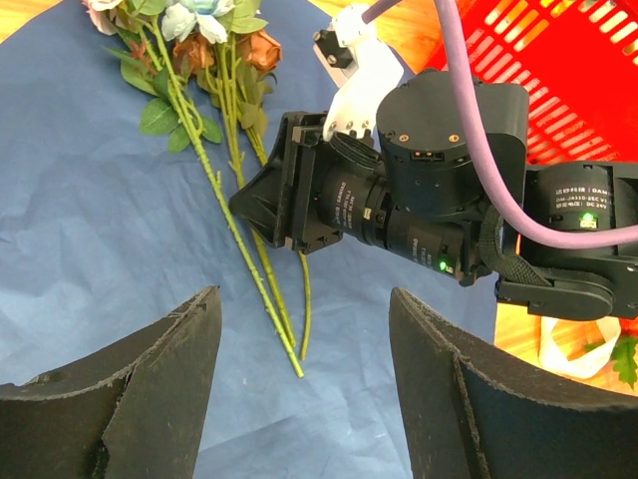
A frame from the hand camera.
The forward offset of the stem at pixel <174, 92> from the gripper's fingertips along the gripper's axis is 26.1 cm.
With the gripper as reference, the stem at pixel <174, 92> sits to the left.
